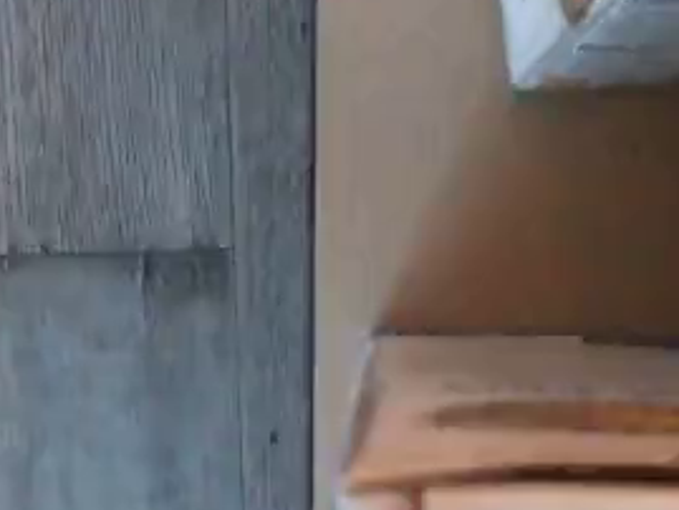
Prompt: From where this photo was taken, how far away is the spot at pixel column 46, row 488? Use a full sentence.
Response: The spot at pixel column 46, row 488 appears at a camera distance of 14.7 inches.

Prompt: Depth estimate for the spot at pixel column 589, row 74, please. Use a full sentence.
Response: In this image, the depth of the spot at pixel column 589, row 74 is roughly 10.4 inches.

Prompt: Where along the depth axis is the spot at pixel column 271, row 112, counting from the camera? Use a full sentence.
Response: Looking through the camera, the spot at pixel column 271, row 112 is about 14.7 inches away.

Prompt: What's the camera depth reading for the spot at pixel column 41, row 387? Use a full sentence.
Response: The distance from the camera to the spot at pixel column 41, row 387 is 14.7 inches.

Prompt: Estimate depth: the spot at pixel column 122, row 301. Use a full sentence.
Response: In camera coordinates, the spot at pixel column 122, row 301 has a depth of 14.7 inches.

